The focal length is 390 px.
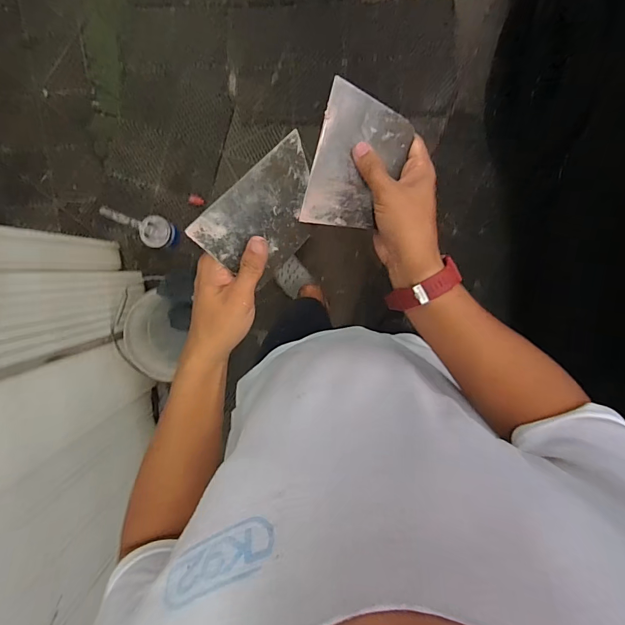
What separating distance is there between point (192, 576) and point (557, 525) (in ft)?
0.754

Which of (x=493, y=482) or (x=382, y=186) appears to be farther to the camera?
(x=382, y=186)

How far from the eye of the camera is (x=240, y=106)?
1.439m

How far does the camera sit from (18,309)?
866 millimetres

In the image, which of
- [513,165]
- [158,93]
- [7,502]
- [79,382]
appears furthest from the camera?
[158,93]

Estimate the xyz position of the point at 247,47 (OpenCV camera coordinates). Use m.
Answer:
(-0.239, -0.979, 1.422)

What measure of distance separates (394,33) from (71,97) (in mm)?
1208

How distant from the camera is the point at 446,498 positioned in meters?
0.248

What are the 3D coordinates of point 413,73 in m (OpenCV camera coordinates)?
(0.361, -0.850, 1.369)

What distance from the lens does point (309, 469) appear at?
11.25 inches

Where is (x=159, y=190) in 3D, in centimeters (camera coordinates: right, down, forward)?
(-58.5, -46.8, 148.0)

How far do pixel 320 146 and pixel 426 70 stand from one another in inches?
48.40

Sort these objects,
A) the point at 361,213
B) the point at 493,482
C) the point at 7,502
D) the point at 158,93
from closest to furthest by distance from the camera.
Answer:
the point at 493,482, the point at 361,213, the point at 7,502, the point at 158,93

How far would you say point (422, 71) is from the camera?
135.6cm

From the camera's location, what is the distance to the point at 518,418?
14.76 inches

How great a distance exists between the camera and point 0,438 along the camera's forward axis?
0.806m

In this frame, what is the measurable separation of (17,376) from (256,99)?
118.5 centimetres

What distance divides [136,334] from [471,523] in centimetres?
121.6

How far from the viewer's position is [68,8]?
141.7 cm

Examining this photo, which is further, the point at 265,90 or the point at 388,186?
the point at 265,90

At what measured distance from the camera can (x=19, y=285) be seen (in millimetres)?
879

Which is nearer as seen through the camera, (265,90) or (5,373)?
(5,373)

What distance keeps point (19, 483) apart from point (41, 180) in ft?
3.787
